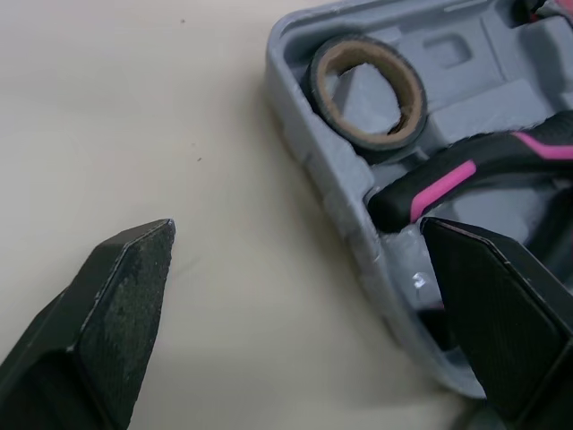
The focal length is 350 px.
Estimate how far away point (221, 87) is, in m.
0.11
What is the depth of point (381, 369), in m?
0.10
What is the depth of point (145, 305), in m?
0.08
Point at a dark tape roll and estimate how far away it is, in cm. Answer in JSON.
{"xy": [367, 90], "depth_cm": 11.0}
